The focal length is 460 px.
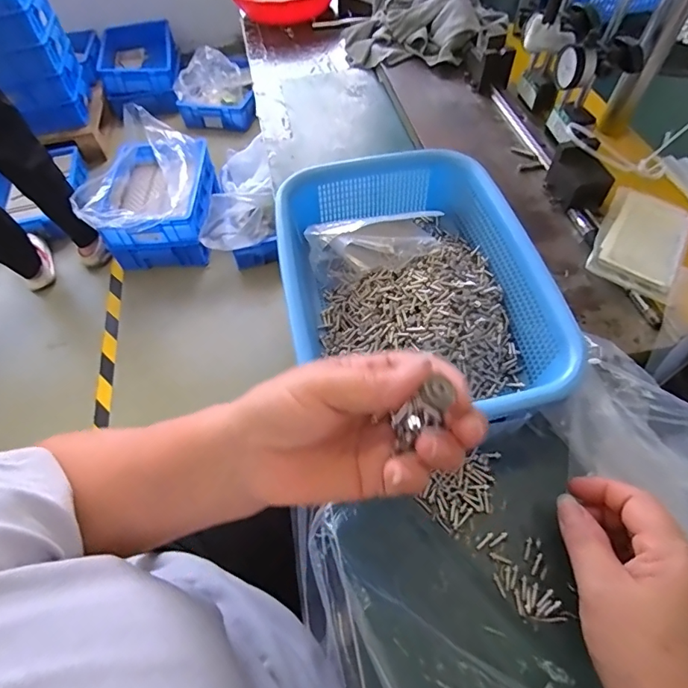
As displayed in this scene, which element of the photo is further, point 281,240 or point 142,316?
point 142,316

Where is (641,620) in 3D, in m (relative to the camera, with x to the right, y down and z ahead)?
(0.151, 0.140, 0.248)

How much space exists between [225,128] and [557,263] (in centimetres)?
190.8

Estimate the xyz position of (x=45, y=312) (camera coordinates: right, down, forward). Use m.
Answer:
(-0.998, -0.107, 1.502)

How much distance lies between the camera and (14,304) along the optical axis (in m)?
1.519

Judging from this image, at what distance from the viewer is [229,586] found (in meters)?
0.416

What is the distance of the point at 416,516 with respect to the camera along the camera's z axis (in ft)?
1.134

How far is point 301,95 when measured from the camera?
68.5cm

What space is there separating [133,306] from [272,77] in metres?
1.007

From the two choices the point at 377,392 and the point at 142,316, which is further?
the point at 142,316

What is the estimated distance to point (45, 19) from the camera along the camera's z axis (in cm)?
163.9

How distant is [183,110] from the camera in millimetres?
1980

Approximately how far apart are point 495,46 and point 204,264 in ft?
3.828

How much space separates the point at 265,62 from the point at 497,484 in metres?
0.739

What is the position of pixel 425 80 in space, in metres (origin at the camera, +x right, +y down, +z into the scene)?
(0.115, -0.374, 0.651)

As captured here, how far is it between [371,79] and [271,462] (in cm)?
65.7

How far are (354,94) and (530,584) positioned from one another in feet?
2.129

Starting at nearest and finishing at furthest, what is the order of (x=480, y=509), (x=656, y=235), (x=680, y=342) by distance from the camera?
1. (x=480, y=509)
2. (x=680, y=342)
3. (x=656, y=235)

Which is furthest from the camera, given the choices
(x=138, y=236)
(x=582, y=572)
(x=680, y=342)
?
(x=138, y=236)

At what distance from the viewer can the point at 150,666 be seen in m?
0.212

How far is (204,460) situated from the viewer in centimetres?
25.9

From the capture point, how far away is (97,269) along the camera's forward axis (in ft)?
5.140

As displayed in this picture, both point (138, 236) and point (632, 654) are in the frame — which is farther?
point (138, 236)
